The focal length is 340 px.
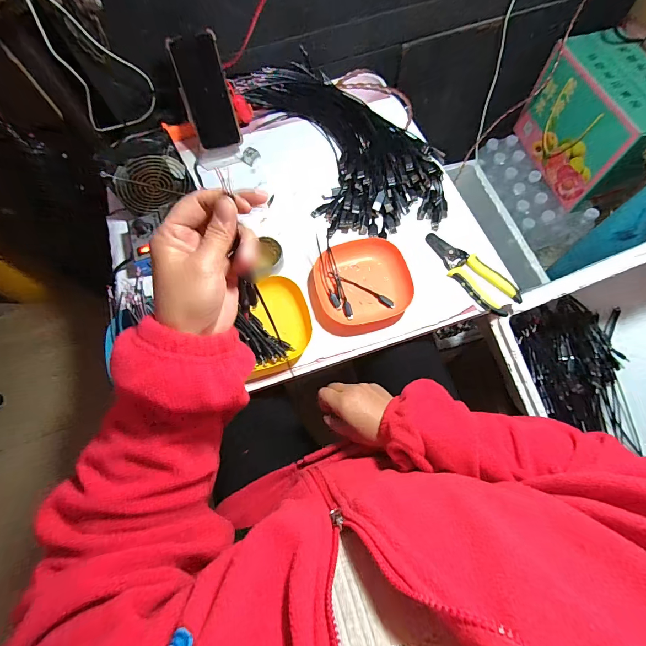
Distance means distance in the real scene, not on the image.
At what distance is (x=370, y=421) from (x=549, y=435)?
19.2 centimetres

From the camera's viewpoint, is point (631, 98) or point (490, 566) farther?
point (631, 98)

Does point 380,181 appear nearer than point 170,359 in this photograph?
No

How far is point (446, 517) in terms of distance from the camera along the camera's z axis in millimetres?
255

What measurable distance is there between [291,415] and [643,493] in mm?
437

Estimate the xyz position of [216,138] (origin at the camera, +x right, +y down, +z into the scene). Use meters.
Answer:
(-0.214, -0.372, 0.686)

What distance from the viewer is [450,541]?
0.228 m

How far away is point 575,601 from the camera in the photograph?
0.181 metres

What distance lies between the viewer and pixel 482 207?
94.2 cm

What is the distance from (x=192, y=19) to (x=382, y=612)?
79.6 centimetres

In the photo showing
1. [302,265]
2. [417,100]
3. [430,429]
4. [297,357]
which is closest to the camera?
[430,429]

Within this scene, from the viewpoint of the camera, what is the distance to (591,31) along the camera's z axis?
772 millimetres

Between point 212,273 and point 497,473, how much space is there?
34.1 centimetres

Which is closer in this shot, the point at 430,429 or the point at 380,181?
the point at 430,429

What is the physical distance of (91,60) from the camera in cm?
56.4

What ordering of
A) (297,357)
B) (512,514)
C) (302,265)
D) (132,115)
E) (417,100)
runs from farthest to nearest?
(417,100)
(132,115)
(302,265)
(297,357)
(512,514)

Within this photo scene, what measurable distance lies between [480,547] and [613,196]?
95.5cm

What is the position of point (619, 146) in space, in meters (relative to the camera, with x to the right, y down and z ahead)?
(0.631, -0.376, 0.724)

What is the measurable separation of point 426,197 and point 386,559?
521 mm

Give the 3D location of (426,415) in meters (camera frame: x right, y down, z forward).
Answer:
(0.117, 0.105, 0.387)

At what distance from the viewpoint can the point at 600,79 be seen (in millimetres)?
730

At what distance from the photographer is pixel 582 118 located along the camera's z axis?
0.782 m

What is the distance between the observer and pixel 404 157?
1.904 feet
